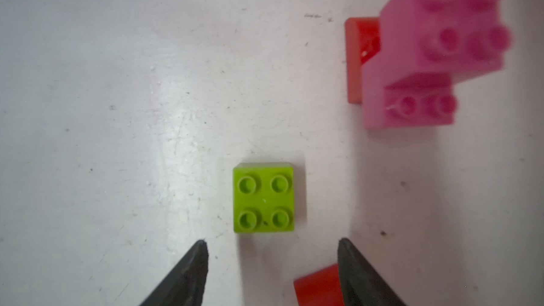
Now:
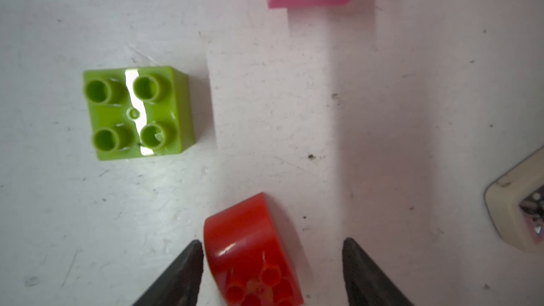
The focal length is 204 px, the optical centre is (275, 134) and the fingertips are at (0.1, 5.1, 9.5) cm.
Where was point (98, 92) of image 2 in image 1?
[244, 184]
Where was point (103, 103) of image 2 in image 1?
[249, 194]
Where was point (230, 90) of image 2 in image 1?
[320, 175]
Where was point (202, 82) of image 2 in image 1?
[300, 168]
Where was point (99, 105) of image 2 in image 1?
[246, 195]
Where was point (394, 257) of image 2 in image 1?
out of view
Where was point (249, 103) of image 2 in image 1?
[334, 186]
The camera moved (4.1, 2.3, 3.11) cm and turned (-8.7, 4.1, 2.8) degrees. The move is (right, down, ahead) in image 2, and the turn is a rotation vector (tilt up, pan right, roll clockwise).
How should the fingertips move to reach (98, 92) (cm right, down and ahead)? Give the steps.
Same point in image 1: (244, 184)
Lens distortion: small
With the camera's turn undone = (244, 184) rotated by (8.7, -4.1, -2.8) degrees = (232, 154)
Disparity in x = 232 - 98 = 134 px
Pixels from centre = 232 - 275 = -43 px
Depth = (focal length × move right - pixels from centre × move ahead) / disparity = (204 × 4.1 - (-43) × 3.11) / 134 = (836.4 - (-133.73)) / 134 = 970.13 / 134 = 7.2 cm
Right of the camera = (x - centre x) × depth / focal length = (98 - 275) × 7.2 / 204 = -6.2 cm
Down from the camera = (y - centre y) × depth / focal length = (92 - 134) × 7.2 / 204 = -1.5 cm
From the fingertips = (right, down, depth) - fingertips = (-6.2, -1.5, 7.2) - (0.1, 5.1, 9.5) = (-6.3, -6.6, -2.3) cm
Would the fingertips close on that exact spot? no
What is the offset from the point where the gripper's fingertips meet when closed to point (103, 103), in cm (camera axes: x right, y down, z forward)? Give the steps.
Same point in image 1: (249, 194)
Lens distortion: small
With the camera's turn undone = (249, 194) rotated by (8.7, -4.1, -2.8) degrees = (237, 164)
Disparity in x = 237 - 103 = 134 px
Pixels from centre = 237 - 275 = -38 px
Depth = (focal length × move right - pixels from centre × move ahead) / disparity = (204 × 4.1 - (-38) × 3.11) / 134 = (836.4 - (-118.18)) / 134 = 954.58 / 134 = 7.1 cm
Right of the camera = (x - centre x) × depth / focal length = (103 - 275) × 7.1 / 204 = -6.0 cm
Down from the camera = (y - centre y) × depth / focal length = (103 - 134) × 7.1 / 204 = -1.1 cm
From the fingertips = (right, down, depth) - fingertips = (-6.0, -1.1, 7.1) - (0.1, 5.1, 9.5) = (-6.1, -6.2, -2.4) cm
Would the fingertips close on that exact spot? no
